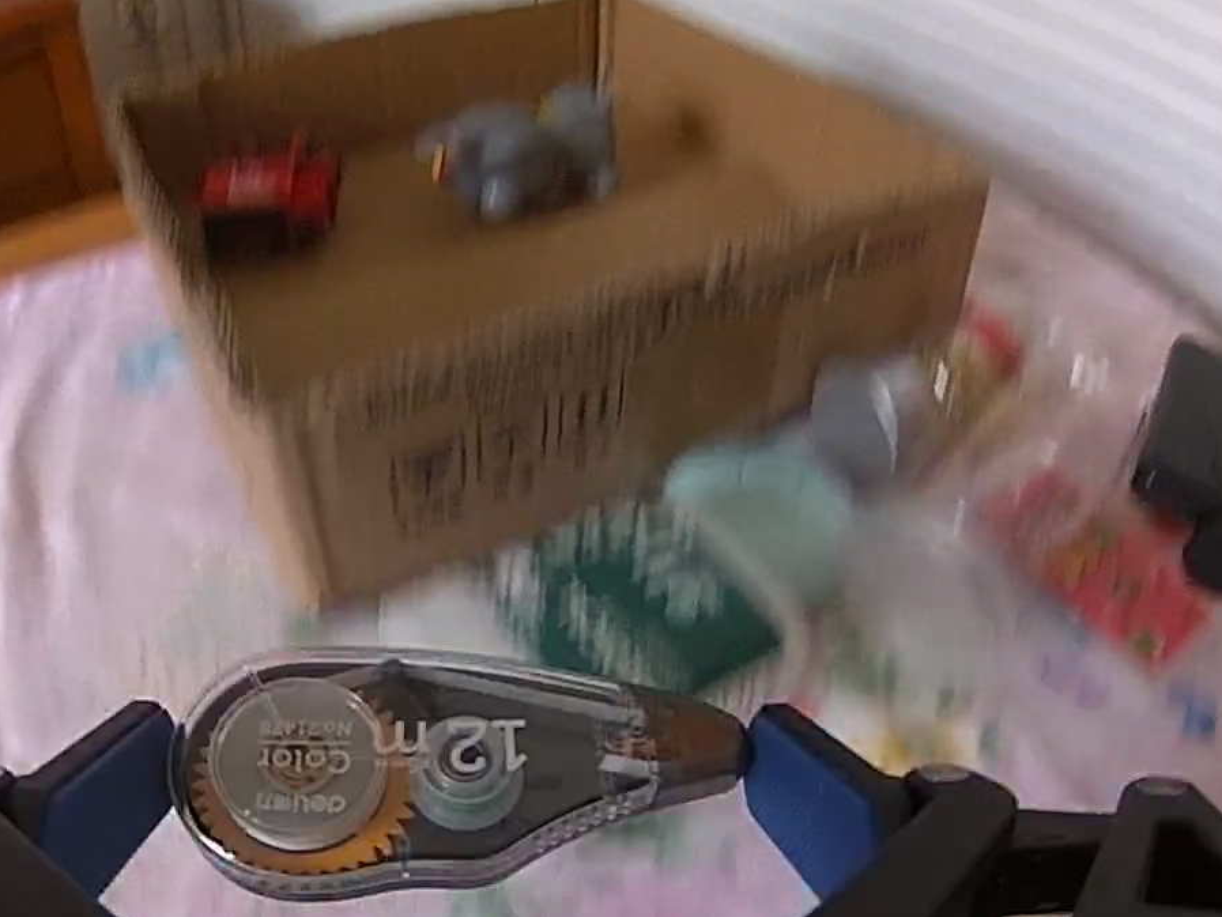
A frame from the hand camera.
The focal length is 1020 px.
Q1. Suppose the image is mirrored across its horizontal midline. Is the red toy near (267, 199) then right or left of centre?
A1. Left.

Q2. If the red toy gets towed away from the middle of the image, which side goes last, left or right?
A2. Right.

